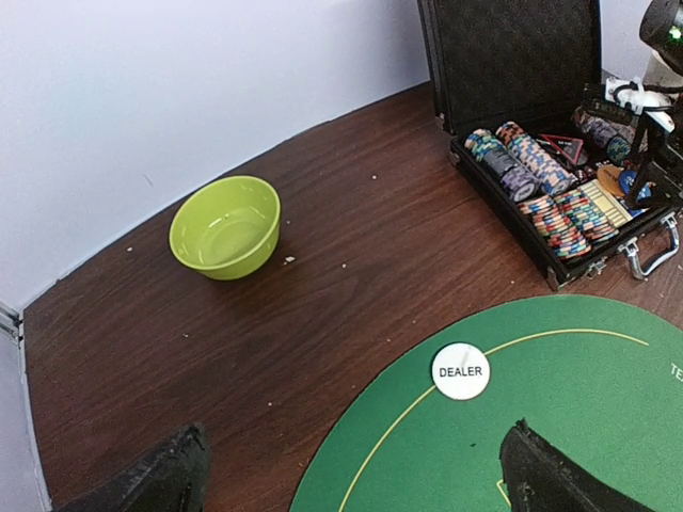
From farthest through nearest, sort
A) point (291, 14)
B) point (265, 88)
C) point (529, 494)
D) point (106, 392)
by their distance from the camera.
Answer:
point (265, 88) > point (291, 14) > point (106, 392) > point (529, 494)

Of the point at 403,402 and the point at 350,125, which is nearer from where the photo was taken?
the point at 403,402

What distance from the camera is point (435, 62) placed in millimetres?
335

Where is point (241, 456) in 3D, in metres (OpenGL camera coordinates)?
(-0.089, -0.152, -0.253)

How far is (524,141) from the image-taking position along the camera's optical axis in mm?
355

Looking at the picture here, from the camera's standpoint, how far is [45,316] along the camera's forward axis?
0.343 meters

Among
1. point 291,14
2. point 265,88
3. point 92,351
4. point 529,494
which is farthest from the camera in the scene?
point 265,88

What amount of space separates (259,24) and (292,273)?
0.291m

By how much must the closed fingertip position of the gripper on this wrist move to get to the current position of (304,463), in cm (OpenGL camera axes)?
(-3.7, -9.9, -15.4)

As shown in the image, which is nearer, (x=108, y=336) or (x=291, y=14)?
(x=108, y=336)

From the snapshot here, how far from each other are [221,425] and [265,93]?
37.8cm

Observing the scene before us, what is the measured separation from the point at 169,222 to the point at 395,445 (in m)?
0.353

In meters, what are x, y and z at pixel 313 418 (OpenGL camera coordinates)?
(-0.031, -0.120, -0.266)

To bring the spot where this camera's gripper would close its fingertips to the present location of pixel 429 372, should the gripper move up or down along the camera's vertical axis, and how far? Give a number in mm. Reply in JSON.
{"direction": "down", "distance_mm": 33}

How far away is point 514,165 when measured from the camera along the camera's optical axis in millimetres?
337

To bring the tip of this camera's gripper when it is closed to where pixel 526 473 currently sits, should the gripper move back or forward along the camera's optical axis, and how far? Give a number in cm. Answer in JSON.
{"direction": "back", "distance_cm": 1.8}

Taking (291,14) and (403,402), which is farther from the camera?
(291,14)

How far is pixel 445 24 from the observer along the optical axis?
1.022ft

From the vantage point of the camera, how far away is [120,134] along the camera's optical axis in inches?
13.19

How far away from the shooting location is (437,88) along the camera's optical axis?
358mm

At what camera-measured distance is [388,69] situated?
47.5cm

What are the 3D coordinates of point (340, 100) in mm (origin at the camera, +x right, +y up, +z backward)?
(-15, 234, -470)

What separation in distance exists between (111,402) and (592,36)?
2.477 ft

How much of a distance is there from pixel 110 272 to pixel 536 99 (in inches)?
23.00

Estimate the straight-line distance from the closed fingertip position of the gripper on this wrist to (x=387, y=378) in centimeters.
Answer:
19.0

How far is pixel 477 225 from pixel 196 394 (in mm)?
316

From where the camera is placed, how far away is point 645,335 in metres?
0.263
